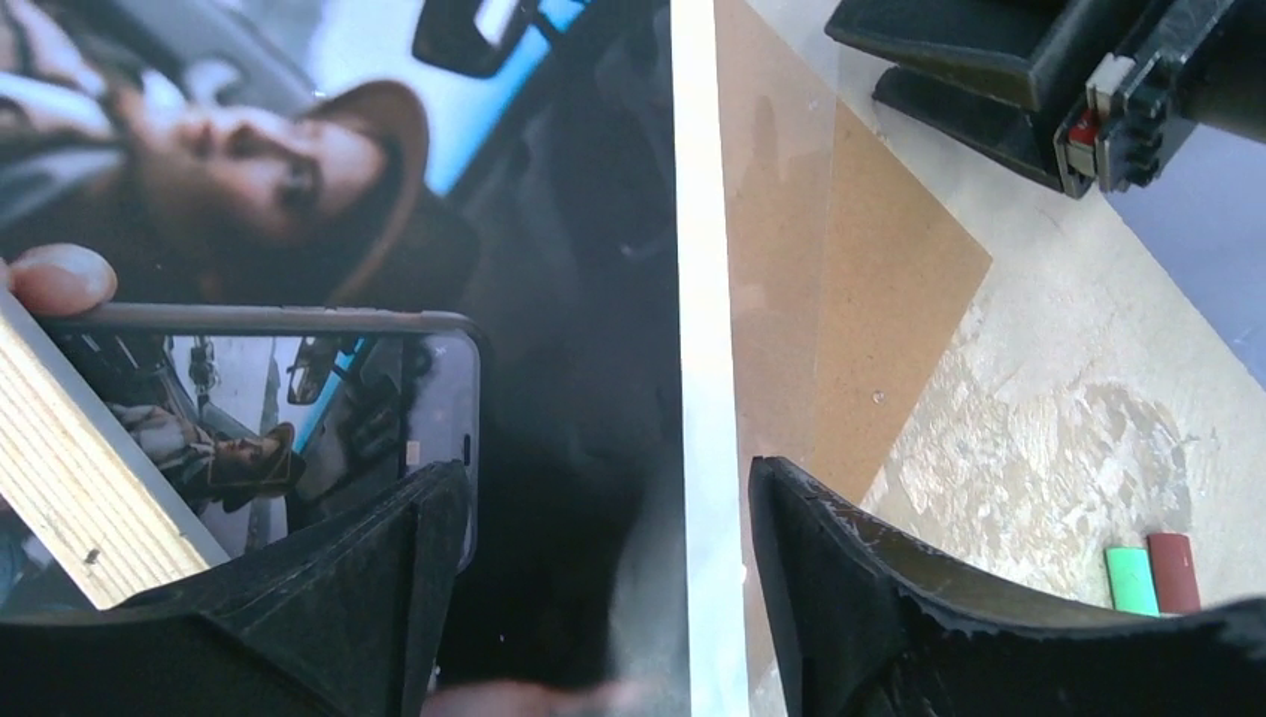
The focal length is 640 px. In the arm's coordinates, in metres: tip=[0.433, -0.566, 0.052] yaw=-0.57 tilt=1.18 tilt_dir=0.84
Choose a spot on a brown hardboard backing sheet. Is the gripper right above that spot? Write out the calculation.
Brown hardboard backing sheet: at (859, 268)
Going straight down, the gripper lands at: (578, 487)
Gap right in the picture: about 0.101 m
Gap up in the picture: about 0.082 m
Picture right, in the arm's axes = (cos(yaw), sin(yaw)) = (cos(-0.57), sin(-0.57)) = (0.842, -0.540)
Picture up, in the arm's axes = (-sin(yaw), cos(yaw)) = (0.540, 0.842)
Move = gap right * picture right + gap up * picture up = 0.101 * (0.842, -0.540) + 0.082 * (0.540, 0.842) = (0.129, 0.015) m
Target = tip + move = (0.433, -0.566) + (0.129, 0.015) = (0.562, -0.551) m
Distance to move = sqrt(0.129^2 + 0.015^2) = 0.130 m
Lined up (within 0.02 m)? 0.130 >= 0.02, so no
